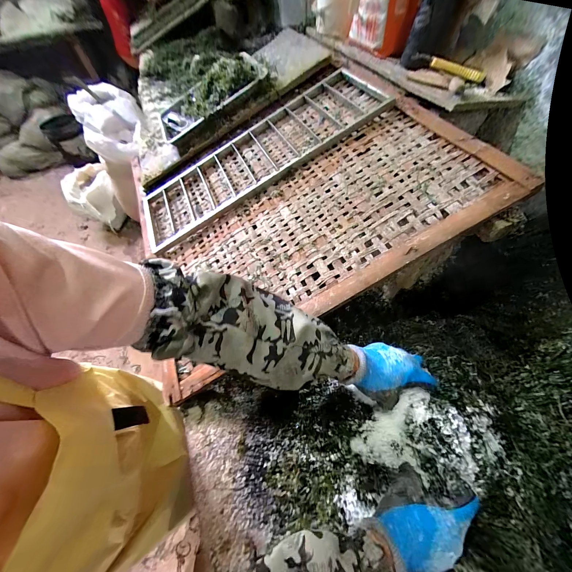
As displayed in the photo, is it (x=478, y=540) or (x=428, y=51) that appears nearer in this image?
(x=478, y=540)

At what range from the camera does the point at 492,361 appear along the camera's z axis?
0.48 meters

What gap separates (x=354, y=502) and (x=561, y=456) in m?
0.33

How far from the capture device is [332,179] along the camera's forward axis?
1.885 feet

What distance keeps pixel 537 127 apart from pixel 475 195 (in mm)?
301

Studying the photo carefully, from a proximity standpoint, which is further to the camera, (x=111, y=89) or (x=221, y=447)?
(x=111, y=89)

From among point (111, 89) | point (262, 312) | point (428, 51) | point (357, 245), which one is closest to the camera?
point (262, 312)

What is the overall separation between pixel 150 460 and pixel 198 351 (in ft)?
1.32

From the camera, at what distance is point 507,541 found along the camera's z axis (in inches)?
12.81

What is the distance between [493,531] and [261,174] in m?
0.79

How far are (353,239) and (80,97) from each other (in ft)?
6.94

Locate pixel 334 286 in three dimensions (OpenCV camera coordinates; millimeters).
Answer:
(91, 0, 471)

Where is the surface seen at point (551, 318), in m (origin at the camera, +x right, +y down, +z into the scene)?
(0.476, 0.058, 0.449)

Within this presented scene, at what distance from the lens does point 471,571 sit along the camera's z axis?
32.1 cm

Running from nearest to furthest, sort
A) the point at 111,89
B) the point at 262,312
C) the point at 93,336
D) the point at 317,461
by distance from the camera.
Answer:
the point at 93,336, the point at 262,312, the point at 317,461, the point at 111,89

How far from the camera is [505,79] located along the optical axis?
560mm

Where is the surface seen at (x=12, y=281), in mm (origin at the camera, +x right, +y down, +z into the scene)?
(-174, -3, 160)

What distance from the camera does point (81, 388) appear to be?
0.854 feet

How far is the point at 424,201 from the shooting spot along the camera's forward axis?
0.49 metres

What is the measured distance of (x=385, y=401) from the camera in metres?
0.39

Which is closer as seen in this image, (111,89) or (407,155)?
(407,155)

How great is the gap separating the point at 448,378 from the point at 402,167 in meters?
0.42

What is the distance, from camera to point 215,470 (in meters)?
0.44
